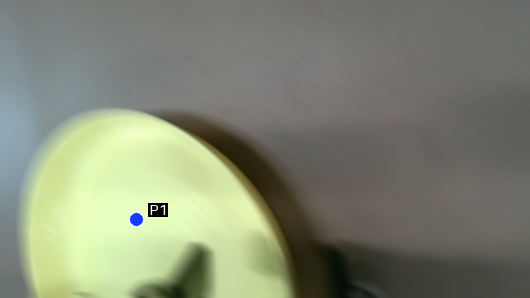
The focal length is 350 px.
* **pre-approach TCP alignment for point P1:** left by 75 millimeters, up by 12 millimeters
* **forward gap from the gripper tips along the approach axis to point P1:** 32 millimeters
